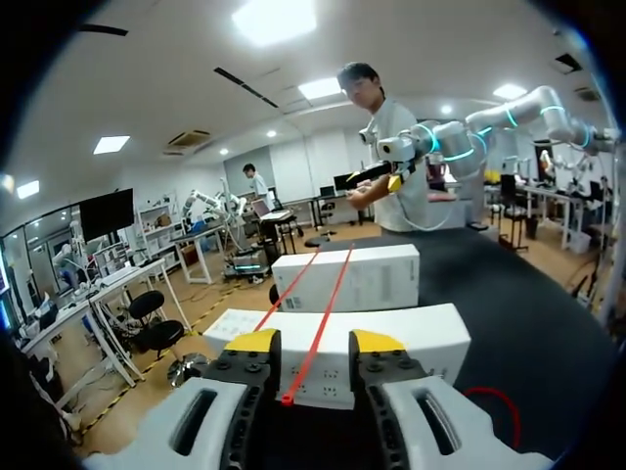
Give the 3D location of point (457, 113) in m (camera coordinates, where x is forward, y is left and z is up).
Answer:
(3.497, -3.448, 3.183)

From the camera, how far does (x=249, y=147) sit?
15.997ft

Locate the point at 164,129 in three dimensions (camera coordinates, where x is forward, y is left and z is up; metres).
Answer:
(2.299, 2.474, 1.818)

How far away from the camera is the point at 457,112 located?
11.231 ft

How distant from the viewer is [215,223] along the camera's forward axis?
3.04 metres

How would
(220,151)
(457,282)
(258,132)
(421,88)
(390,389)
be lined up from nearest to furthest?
(390,389)
(457,282)
(421,88)
(258,132)
(220,151)

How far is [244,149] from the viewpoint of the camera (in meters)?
4.90

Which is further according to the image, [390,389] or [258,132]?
[258,132]

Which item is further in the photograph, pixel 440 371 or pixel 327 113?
pixel 327 113

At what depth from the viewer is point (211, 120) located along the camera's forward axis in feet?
9.08

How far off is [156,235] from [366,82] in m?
4.51

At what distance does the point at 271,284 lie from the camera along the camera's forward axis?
2464 mm

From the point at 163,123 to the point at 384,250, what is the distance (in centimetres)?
351.5

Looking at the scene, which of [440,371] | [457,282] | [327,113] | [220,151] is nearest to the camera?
[440,371]

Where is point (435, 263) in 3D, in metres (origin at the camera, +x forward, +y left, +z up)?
(0.509, -0.329, -0.061)

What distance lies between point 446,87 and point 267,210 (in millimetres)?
3856

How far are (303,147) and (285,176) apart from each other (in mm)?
940

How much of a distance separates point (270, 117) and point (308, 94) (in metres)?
1.05

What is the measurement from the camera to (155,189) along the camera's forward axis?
136.64 inches

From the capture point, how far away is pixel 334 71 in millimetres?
2137

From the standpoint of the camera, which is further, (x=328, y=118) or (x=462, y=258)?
(x=328, y=118)

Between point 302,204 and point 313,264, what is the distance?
5.10 metres

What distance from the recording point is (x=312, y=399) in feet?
0.62
